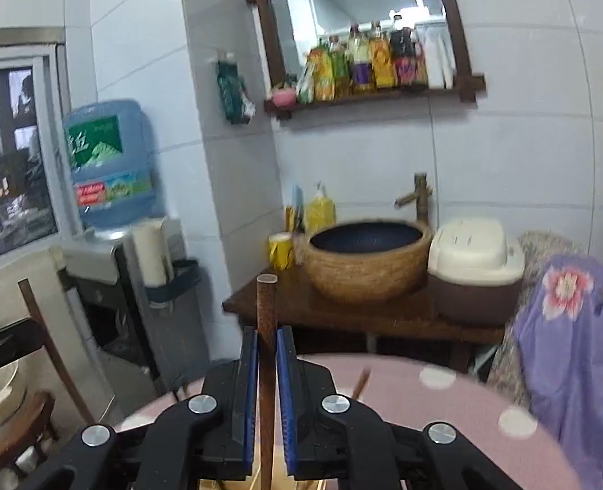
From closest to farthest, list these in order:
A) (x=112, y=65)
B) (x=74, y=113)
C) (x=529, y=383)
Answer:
1. (x=529, y=383)
2. (x=74, y=113)
3. (x=112, y=65)

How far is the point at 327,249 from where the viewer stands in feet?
3.491

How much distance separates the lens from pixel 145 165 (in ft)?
3.188

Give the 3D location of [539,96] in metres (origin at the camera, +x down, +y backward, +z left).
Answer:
(-0.470, -0.834, -0.776)

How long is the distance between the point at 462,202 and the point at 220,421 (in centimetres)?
115.9

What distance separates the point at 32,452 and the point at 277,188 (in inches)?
46.35

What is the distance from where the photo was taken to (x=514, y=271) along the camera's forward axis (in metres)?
0.639

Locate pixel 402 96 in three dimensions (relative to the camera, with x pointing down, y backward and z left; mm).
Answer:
(-453, -961, -319)

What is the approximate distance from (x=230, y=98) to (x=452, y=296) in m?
0.825

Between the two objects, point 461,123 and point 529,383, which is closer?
point 529,383

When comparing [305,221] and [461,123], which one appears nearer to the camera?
[461,123]

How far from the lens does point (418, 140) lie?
1.066 m

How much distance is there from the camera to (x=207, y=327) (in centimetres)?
117.9

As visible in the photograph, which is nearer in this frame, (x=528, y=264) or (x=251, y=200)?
(x=528, y=264)

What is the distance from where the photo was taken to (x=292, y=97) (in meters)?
1.105

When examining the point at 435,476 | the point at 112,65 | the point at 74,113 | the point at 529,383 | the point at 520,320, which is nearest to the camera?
the point at 435,476

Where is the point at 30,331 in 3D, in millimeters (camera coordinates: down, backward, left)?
(47, -140, 146)

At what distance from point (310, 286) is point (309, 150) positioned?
51.1cm

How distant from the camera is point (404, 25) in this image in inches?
34.17

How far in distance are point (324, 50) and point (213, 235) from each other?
27.69 inches

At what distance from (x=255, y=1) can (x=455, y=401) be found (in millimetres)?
1386

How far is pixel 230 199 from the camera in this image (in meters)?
1.059

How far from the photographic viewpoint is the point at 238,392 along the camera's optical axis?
3.26 inches
